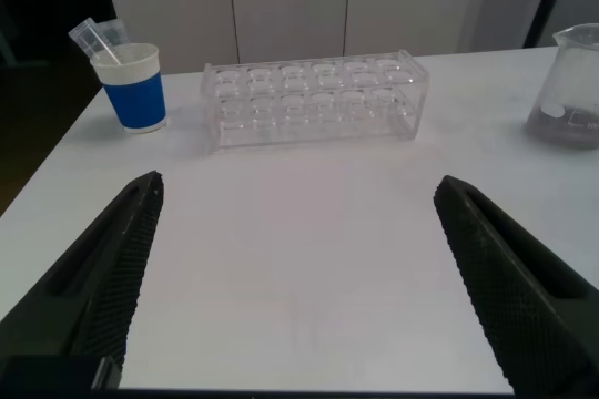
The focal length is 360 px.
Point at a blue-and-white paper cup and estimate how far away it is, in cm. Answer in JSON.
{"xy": [130, 79], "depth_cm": 40.5}
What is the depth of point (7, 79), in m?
2.72
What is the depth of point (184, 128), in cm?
46.2
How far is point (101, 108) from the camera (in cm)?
52.4
